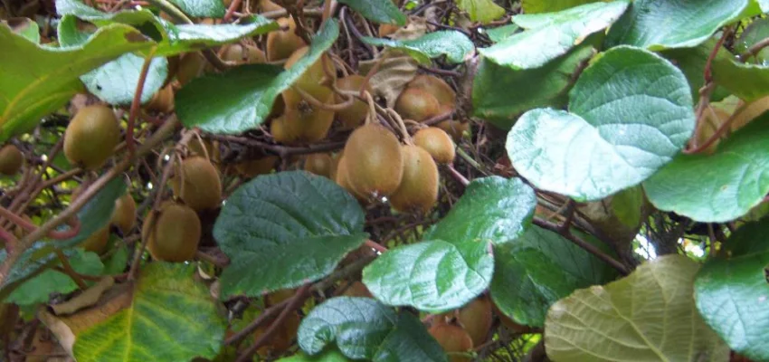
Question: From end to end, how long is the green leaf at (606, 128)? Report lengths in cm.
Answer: About 13.0 cm, I think.

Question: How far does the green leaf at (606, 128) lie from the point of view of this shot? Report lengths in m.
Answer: I'd estimate 0.751 m.

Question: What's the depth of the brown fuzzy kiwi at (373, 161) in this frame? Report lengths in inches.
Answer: Estimated at 33.9 in.

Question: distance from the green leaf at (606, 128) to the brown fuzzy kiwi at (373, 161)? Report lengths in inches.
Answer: Around 7.8 in.

